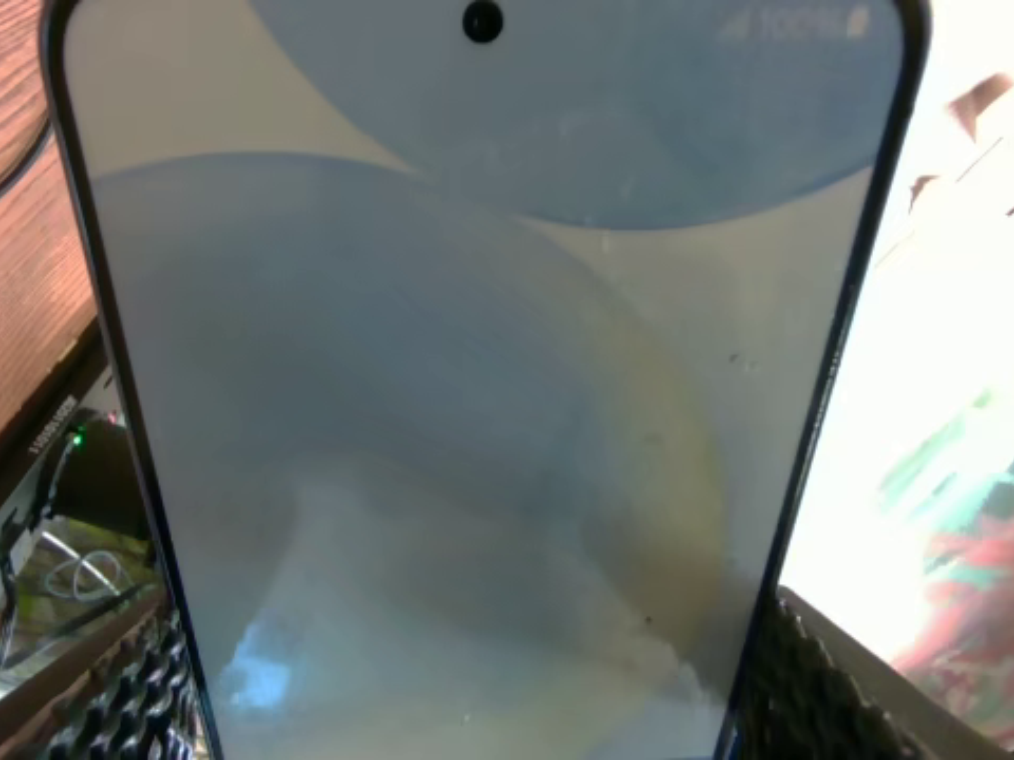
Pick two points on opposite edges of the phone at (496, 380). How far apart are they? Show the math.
Actual size: about 7.6 cm
Endpoints: (119, 380), (829, 380)
Apparent size = 829 - 119 = 710 px
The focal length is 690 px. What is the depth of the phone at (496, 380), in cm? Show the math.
Depth = focal length * actual size / apparent size = 690 * 7.6 / 710 = 7.4 cm
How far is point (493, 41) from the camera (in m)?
0.061
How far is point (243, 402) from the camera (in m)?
0.076
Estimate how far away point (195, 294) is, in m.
0.071
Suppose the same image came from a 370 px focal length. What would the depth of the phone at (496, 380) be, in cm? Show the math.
Depth = focal length * actual size / apparent size = 370 * 7.6 / 710 = 4.0 cm
